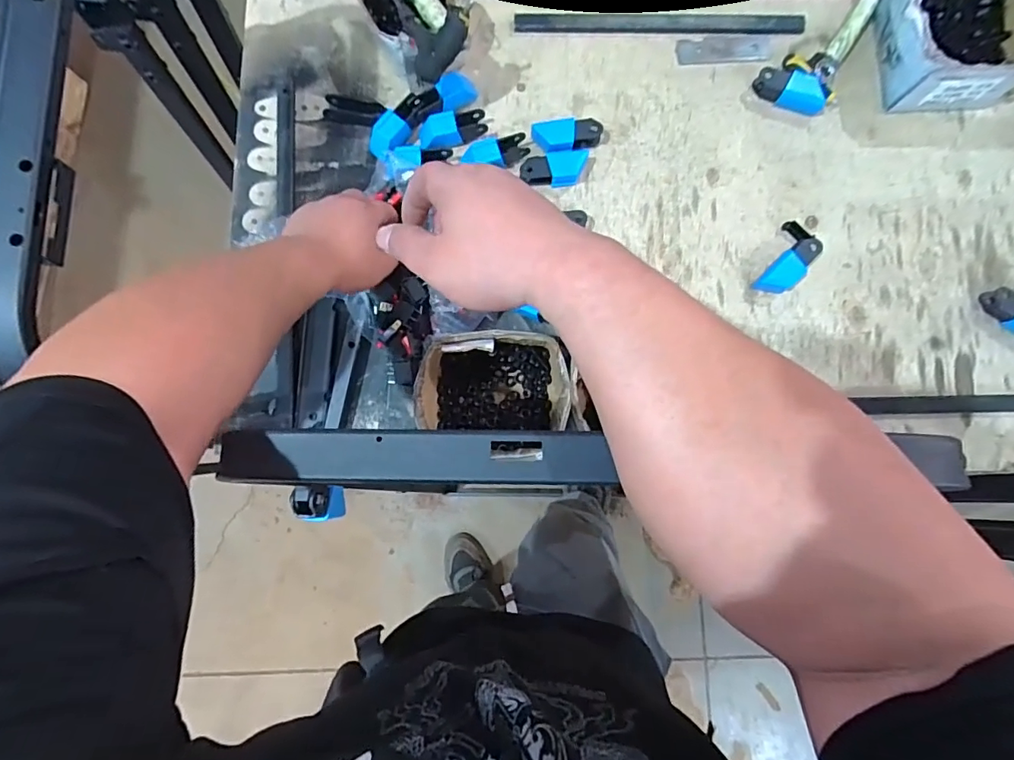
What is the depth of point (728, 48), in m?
0.68
